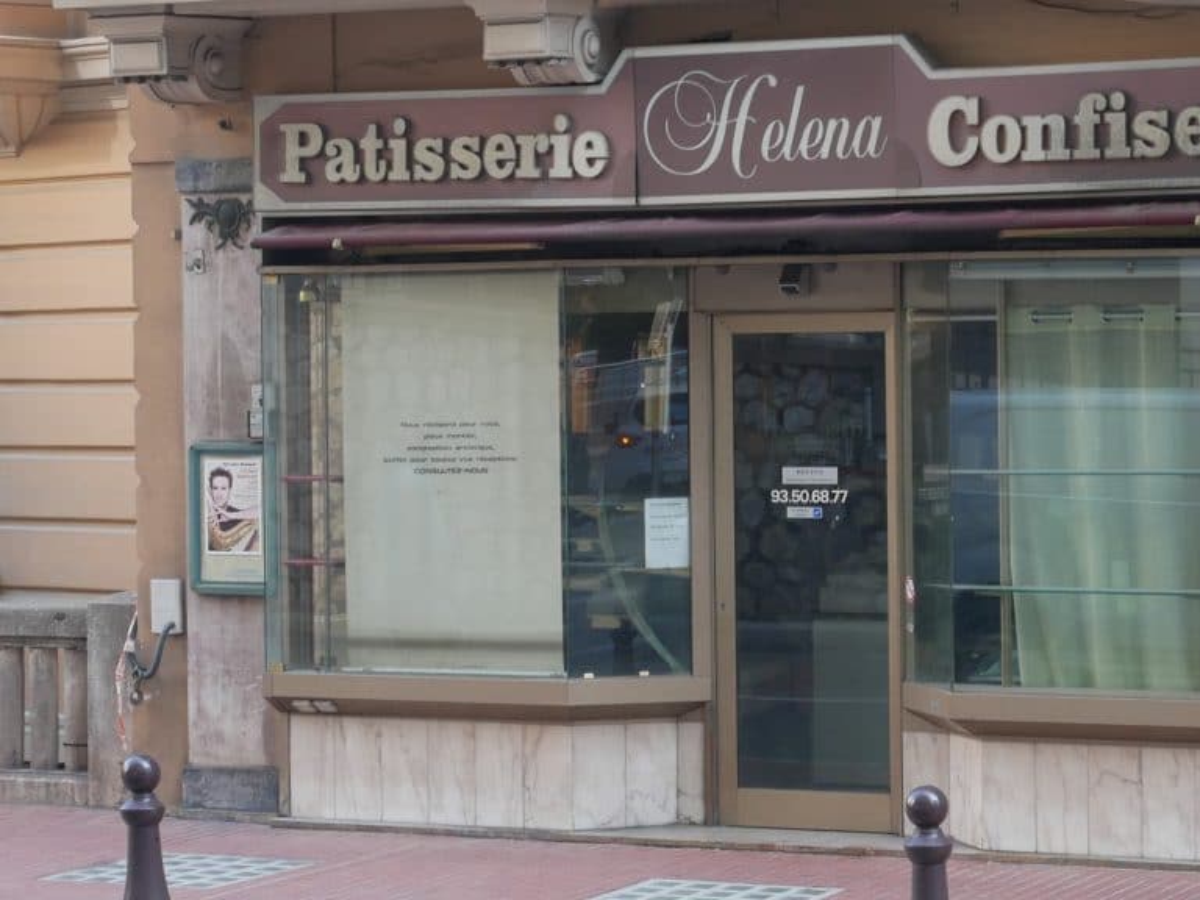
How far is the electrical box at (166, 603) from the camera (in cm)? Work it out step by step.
Edge pixels: (170, 578), (171, 634)
Actual size ≈ 28.3 cm
Size in pixels = √((171 − 170)² + (634 − 578)²) = 56 px
Focal length ≈ 2370 px
Depth = focal length × actual size ÷ size in pixels = 2370 × 28.3 ÷ 56 = 1197.7 cm
